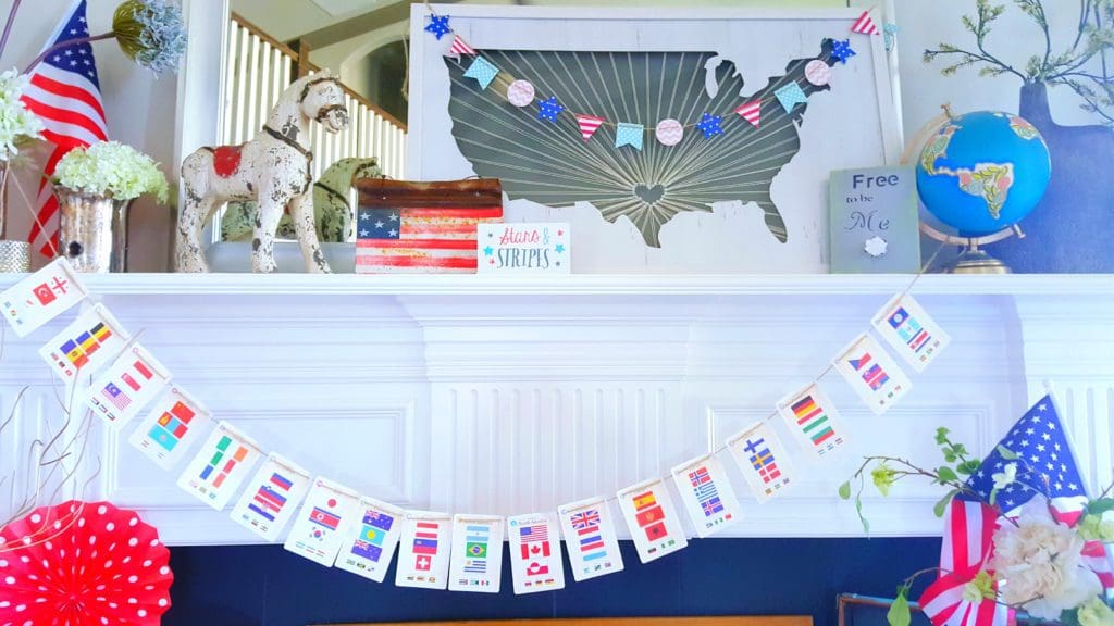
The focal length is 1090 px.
What depth does the camera see the blue and green globe at [983, 172] at? 1.67 meters
If you stretched a string from the blue and green globe at [983, 172] straight to the silver metal vase at [93, 230], how long would it be? 1.37 meters
From the camera, how far is the silver metal vase at [93, 230]? 1.70 meters
how far away is the white ceramic horse figurine at [263, 176] from the camera in this shot 1.72 meters
So how far away from us is the globe stand in this picture? 1.75 meters
What's the distance to the flag banner card at [220, 465] from the camera position? 1.64 meters
How far would I have to move to get from the flag banner card at [220, 465] to the globe stand at [974, 251] in a straight line? 1.22 meters
